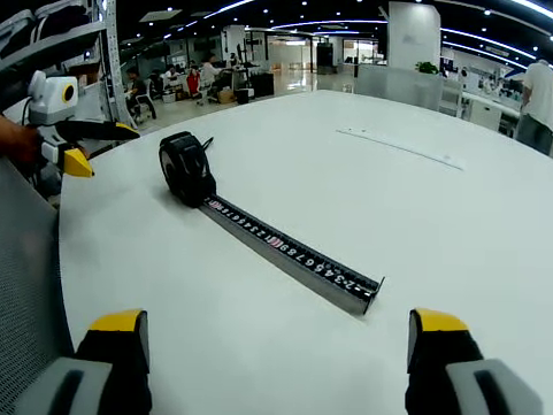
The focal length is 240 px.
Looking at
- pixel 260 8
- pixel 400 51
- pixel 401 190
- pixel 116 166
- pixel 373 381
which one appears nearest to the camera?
pixel 373 381

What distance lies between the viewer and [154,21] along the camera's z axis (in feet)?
13.05

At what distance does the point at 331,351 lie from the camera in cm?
14.5

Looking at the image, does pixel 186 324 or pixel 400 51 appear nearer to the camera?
pixel 186 324

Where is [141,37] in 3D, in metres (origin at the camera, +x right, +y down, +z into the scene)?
(-3.444, -4.269, 4.344)

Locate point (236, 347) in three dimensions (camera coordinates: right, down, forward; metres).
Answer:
(-0.029, 0.099, 0.150)

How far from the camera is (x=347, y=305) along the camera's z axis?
0.17m

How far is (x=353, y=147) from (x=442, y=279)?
0.32 m

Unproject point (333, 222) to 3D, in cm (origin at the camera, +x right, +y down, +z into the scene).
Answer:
(6.3, 1.7, 26.1)

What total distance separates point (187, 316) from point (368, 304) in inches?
5.45

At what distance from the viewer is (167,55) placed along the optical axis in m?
4.79

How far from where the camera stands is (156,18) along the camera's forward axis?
12.176ft

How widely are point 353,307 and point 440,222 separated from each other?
0.552ft

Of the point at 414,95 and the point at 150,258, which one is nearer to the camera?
the point at 150,258

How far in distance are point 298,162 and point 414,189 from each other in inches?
7.35

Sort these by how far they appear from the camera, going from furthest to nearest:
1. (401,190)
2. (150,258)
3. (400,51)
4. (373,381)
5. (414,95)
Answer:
(400,51), (414,95), (401,190), (150,258), (373,381)

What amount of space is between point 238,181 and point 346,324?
24.8 cm

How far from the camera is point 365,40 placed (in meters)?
4.53

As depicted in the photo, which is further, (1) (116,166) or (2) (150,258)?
(1) (116,166)

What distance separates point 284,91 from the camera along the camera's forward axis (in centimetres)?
467.4

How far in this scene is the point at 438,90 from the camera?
2.711ft

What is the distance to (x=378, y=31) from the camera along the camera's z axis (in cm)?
435.9

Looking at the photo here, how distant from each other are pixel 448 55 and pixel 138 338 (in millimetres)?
7012
